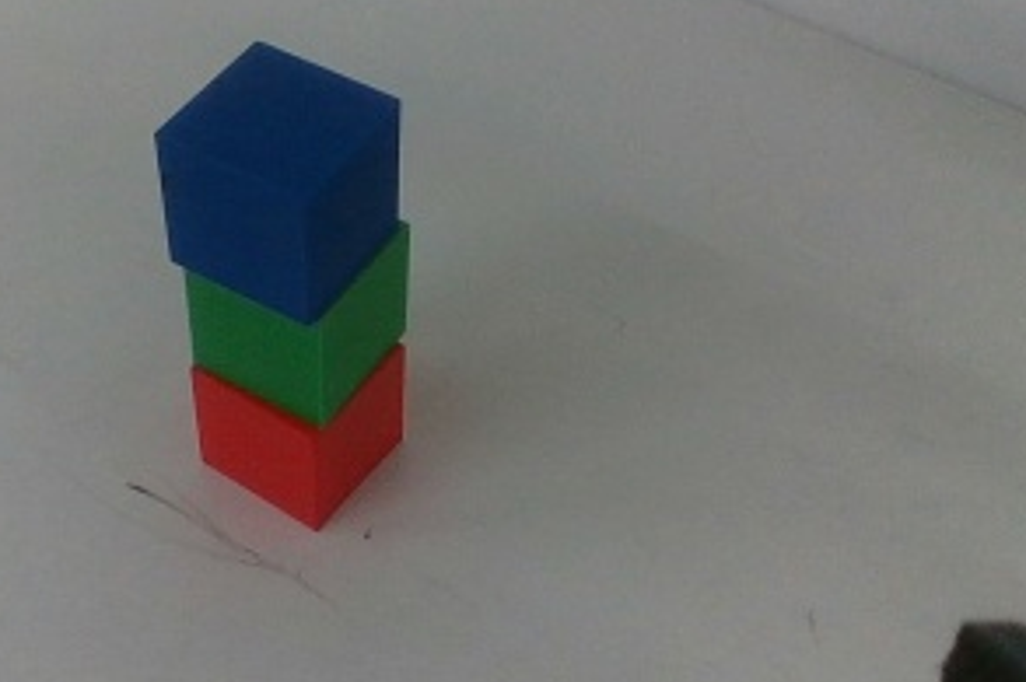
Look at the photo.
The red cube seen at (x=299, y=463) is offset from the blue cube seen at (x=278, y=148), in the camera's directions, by 0.3 cm right, 9.4 cm down and 7.9 cm forward.
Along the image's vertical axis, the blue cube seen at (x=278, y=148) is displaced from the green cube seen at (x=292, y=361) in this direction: up.
